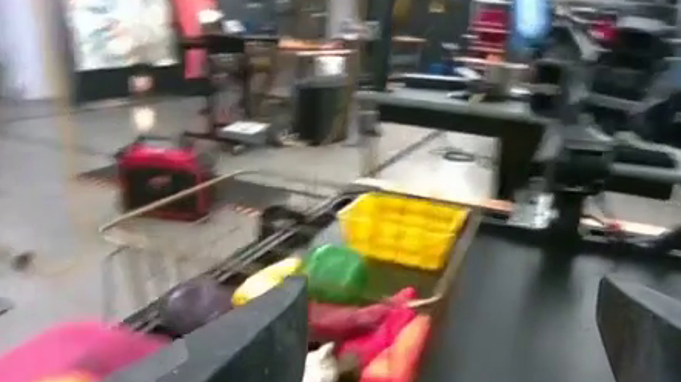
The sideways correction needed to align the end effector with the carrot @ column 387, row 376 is 3.0 cm to the left.
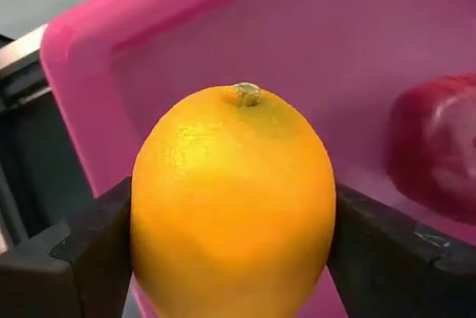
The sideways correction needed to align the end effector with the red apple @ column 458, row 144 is 9.2 cm to the right.
